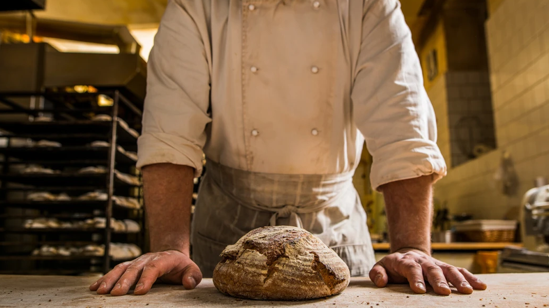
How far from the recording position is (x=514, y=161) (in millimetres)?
3220

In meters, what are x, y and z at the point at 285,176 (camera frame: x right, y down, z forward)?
(0.03, 0.06, 1.18)

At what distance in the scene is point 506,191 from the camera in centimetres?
328

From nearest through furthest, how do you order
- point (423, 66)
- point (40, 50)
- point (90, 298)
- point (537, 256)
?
point (90, 298), point (537, 256), point (40, 50), point (423, 66)

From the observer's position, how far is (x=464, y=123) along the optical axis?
4425 mm

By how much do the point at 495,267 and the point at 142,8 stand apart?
143 inches

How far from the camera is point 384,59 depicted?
43.6 inches

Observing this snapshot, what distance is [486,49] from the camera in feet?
15.0

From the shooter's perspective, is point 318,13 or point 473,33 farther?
point 473,33

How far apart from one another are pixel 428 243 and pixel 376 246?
1.59 metres

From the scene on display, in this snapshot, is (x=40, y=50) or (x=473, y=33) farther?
(x=473, y=33)

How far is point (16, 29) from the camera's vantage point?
399 cm

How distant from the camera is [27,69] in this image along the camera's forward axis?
3512 mm

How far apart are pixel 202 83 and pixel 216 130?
0.14m

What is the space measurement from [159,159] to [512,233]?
288 centimetres

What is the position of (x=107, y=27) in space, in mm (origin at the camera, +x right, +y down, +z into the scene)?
(-1427, -1086, 3667)

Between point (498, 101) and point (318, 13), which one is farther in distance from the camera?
point (498, 101)

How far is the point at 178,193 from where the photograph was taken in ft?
3.52

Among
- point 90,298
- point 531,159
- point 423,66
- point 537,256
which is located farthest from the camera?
point 423,66

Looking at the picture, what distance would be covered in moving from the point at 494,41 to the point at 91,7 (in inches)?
144

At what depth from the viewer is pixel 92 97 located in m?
3.35

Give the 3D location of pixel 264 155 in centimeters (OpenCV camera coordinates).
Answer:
(-3, 1, 119)

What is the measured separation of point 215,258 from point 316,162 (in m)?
0.39
